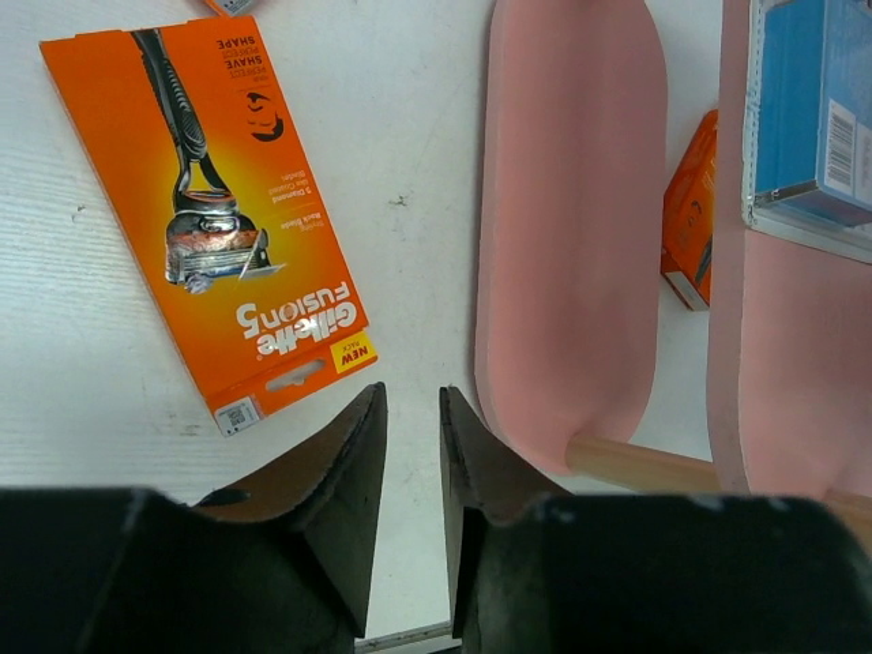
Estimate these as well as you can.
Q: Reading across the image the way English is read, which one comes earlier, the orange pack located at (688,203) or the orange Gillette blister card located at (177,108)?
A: the orange Gillette blister card
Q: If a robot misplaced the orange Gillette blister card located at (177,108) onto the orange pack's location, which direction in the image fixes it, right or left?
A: left
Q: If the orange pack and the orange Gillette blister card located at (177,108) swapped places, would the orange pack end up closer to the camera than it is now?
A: yes
